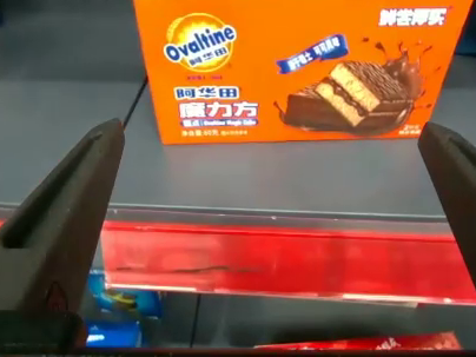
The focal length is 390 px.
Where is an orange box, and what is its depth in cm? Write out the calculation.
Position in the image: (299, 54)
Edges: (144, 56), (452, 51)
Span in pixels = √((452 - 144)² + (56 - 51)²) = 308 px
Actual span ≈ 19.8 cm
Depth = focal length · actual span / span in pixels = 390 · 19.8 / 308 = 25.1 cm
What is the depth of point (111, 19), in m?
0.46
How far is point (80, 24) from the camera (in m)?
0.45
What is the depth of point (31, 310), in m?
0.07
